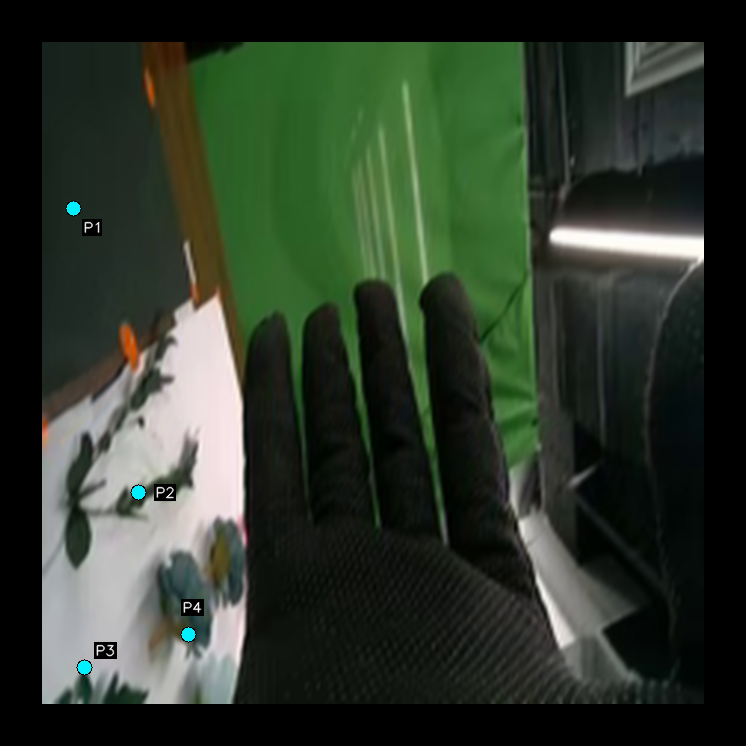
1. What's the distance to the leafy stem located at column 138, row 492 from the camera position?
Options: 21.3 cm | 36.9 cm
21.3 cm
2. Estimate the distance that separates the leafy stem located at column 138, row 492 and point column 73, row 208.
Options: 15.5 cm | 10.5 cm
10.5 cm
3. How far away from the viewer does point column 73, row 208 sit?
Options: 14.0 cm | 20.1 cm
20.1 cm
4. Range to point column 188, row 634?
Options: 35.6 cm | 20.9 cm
20.9 cm
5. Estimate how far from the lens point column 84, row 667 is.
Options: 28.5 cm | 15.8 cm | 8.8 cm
15.8 cm
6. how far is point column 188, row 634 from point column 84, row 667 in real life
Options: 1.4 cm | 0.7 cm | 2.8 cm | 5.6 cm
5.6 cm
